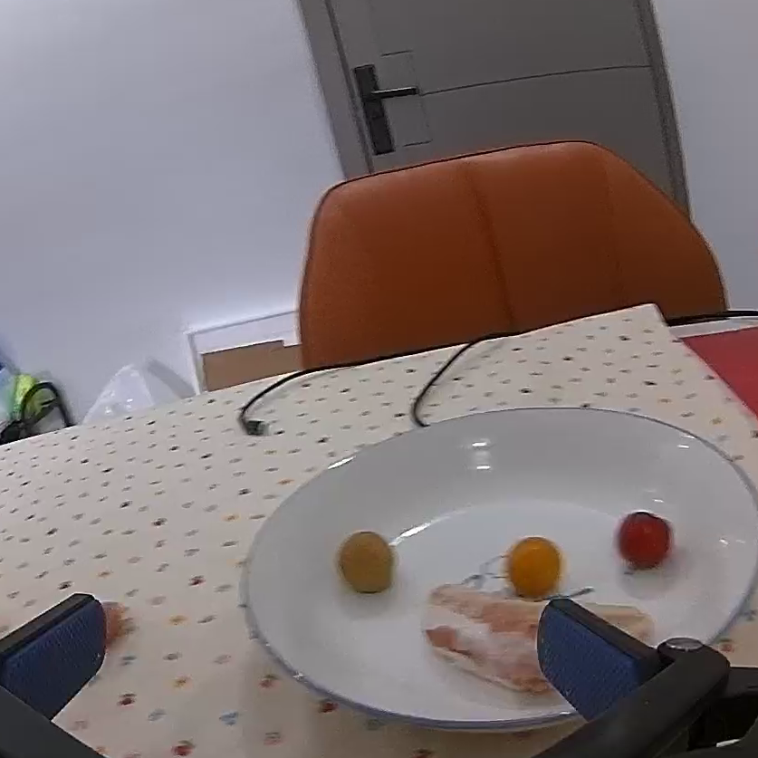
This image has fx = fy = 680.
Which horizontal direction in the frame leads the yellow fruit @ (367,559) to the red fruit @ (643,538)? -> right
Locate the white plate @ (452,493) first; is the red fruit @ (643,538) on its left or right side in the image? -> right
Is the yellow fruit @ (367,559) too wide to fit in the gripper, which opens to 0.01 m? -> Yes
